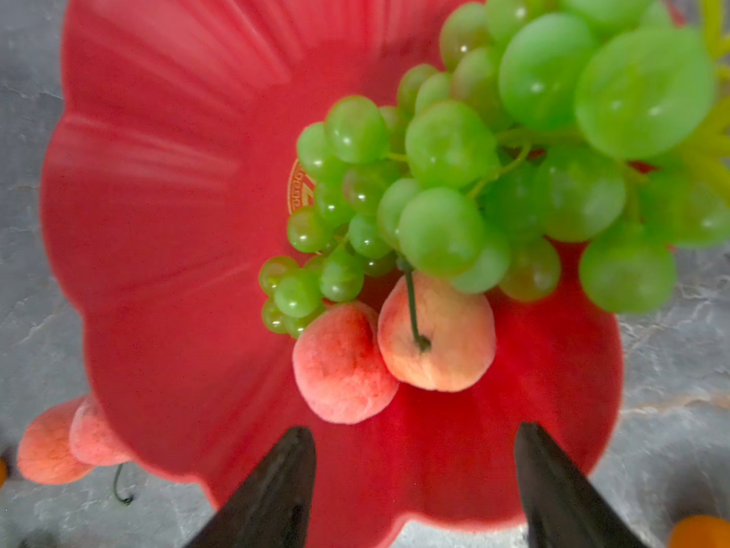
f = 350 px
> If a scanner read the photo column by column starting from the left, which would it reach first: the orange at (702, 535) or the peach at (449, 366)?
The peach.
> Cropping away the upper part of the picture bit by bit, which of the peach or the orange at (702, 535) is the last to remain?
The orange.
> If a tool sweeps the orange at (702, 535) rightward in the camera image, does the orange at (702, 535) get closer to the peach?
No.
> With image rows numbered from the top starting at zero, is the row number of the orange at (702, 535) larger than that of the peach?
Yes.
